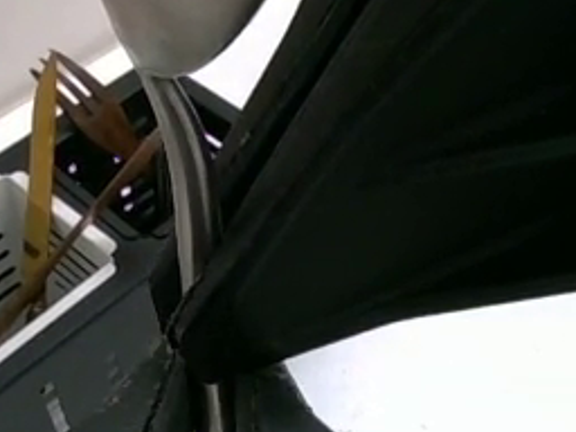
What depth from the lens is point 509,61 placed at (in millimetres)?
105

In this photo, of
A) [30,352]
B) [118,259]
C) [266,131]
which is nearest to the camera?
[266,131]

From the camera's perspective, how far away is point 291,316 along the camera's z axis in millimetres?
122

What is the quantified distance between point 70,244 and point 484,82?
0.957 ft

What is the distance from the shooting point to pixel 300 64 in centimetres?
11.5

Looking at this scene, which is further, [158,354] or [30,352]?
[30,352]

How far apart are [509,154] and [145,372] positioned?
57 millimetres

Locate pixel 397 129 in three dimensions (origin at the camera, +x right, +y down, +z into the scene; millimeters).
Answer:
(13, -10, 108)

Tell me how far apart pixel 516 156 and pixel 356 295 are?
0.03 meters

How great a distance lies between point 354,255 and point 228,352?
22 mm

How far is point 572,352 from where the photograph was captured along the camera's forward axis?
49.0cm

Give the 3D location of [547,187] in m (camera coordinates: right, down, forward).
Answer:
(0.034, -0.004, 0.119)

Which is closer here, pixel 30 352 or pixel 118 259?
pixel 30 352

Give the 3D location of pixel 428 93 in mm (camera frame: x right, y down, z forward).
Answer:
(16, -14, 106)

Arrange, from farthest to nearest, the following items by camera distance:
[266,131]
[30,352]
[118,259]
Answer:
[118,259], [30,352], [266,131]

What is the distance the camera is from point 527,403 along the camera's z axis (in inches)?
18.43

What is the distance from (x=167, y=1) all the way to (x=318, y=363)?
40.1 centimetres

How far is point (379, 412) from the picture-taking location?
0.46 meters

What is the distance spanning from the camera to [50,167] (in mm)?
377

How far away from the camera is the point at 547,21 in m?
0.10

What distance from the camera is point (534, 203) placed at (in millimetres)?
120

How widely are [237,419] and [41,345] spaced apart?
0.25 meters
